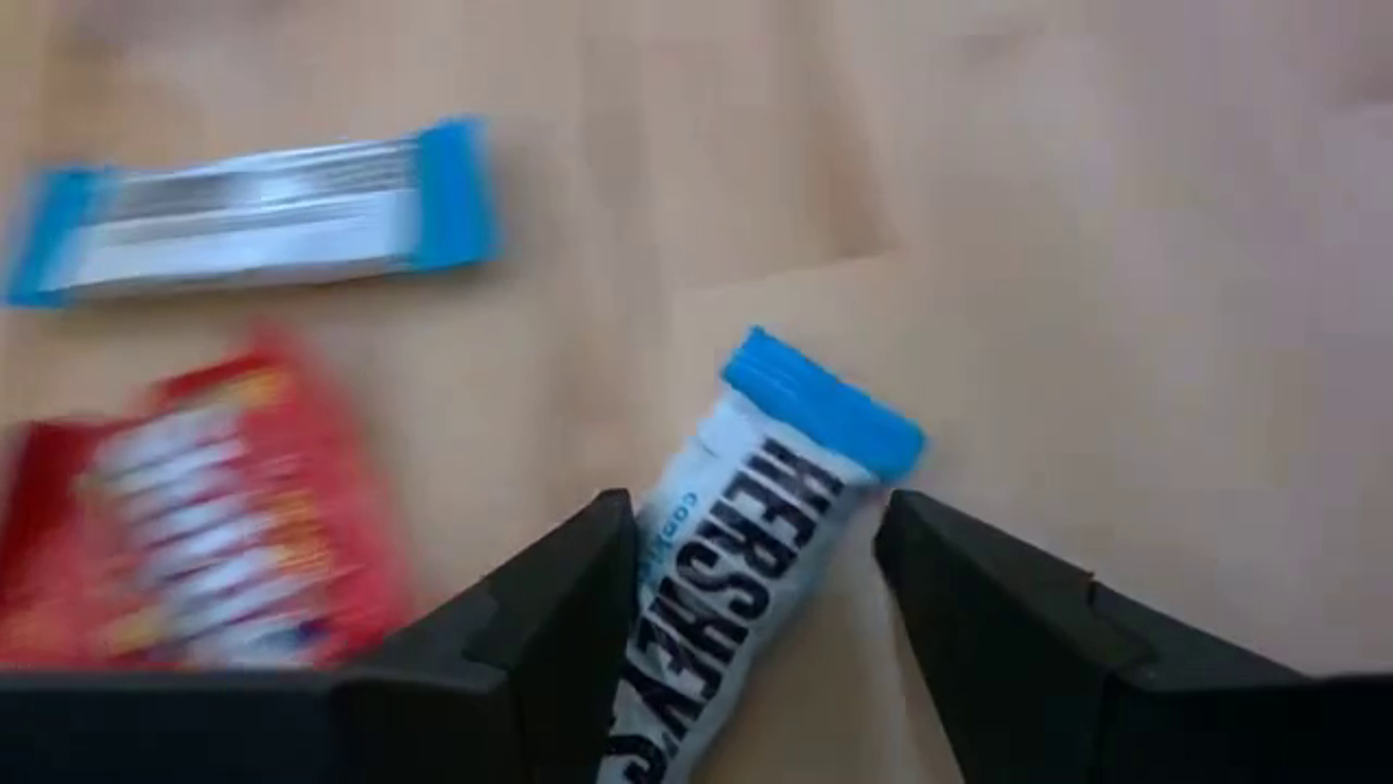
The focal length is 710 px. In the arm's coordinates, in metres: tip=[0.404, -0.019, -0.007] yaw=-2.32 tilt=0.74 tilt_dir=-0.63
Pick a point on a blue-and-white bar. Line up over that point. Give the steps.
Blue-and-white bar: pixel (741, 547)
Where the gripper would land: (767, 521)
Gap right in the picture ~ -0.004 m
Gap up in the picture ~ -0.005 m
Picture right, in the arm's axes = (cos(yaw), sin(yaw)) = (cos(-2.32), sin(-2.32)) = (-0.681, -0.732)
Picture up, in the arm's axes = (-sin(yaw), cos(yaw)) = (0.732, -0.681)
Move = gap right * picture right + gap up * picture up = -0.004 * (-0.681, -0.732) + (-0.005) * (0.732, -0.681) = (-0.001, 0.006) m
Goal = tip + move = (0.404, -0.019) + (-0.001, 0.006) = (0.403, -0.013) m
Length of the move = sqrt((-0.001)**2 + 0.006**2) = 0.006 m
Lined up to begin with (within 0.02 m)? 0.006 < 0.02, so yes
